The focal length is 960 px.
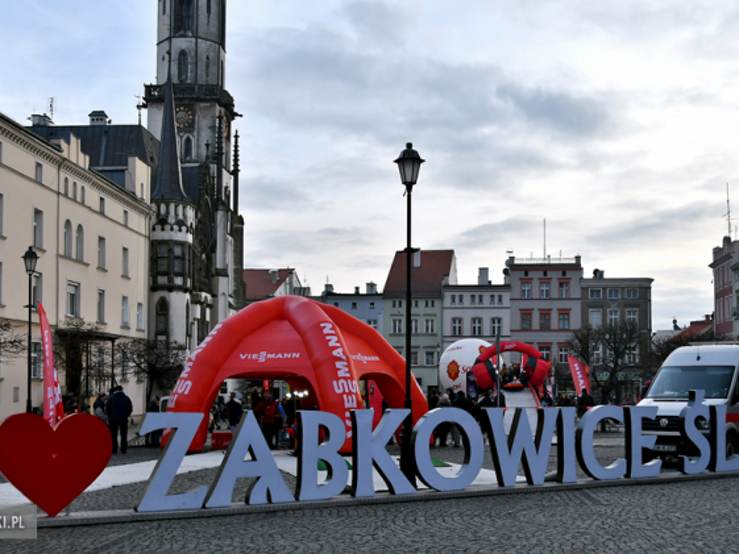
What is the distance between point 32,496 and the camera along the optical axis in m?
11.3

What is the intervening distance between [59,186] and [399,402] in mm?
22140

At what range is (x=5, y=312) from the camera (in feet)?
116

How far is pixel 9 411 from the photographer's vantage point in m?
35.2

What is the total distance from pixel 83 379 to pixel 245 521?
104 feet

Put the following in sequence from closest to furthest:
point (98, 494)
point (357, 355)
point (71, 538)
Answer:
1. point (71, 538)
2. point (98, 494)
3. point (357, 355)

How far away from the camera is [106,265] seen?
47.6 meters

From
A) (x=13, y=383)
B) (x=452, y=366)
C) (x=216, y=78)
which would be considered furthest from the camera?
(x=216, y=78)

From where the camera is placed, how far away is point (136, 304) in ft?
172

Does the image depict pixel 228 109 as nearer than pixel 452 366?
No

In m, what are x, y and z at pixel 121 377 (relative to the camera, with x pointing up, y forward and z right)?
(-4.43, 42.74, -10.96)

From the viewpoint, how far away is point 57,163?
4063 centimetres

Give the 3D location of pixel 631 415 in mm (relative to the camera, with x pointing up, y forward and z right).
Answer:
(-2233, 15558, 4232)

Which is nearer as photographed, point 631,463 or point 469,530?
point 469,530

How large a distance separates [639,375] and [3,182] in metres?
37.2

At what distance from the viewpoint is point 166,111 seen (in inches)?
2408

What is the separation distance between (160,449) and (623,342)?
141 ft

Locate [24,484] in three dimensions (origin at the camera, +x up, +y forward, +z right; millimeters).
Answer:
(-2396, 11129, -3973)

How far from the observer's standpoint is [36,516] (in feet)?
37.8

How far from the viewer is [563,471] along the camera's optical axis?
1494 centimetres

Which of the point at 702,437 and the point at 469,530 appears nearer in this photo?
the point at 469,530

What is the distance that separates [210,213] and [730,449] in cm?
5399

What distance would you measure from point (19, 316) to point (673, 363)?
84.3ft
